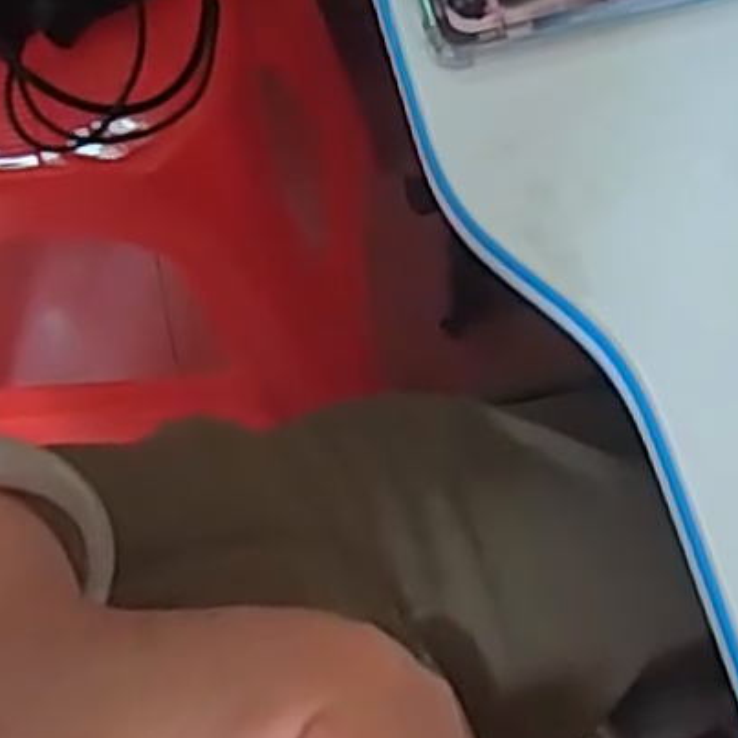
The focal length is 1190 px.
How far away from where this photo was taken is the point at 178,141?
635 mm

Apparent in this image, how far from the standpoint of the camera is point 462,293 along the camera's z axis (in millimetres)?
1078

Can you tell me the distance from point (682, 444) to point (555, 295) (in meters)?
0.061

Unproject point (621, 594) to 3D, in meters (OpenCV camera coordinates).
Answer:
(0.094, 0.081, 0.454)

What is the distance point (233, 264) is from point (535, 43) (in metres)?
0.325

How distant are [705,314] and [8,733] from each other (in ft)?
0.903

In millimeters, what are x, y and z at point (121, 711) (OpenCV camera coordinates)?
(-32, 44, 167)

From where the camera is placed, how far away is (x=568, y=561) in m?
0.463

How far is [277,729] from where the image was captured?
0.161 m

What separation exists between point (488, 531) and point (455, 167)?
0.490 ft

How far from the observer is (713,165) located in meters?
0.397

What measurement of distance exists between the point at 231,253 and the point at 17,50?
0.165 meters

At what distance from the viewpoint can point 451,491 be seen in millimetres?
480

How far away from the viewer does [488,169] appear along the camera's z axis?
40.1cm

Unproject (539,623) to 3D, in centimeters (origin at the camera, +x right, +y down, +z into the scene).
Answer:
(6.3, 9.2, 45.7)

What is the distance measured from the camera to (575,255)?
39.2 cm

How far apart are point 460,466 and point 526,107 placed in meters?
0.150

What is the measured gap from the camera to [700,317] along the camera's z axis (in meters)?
0.385
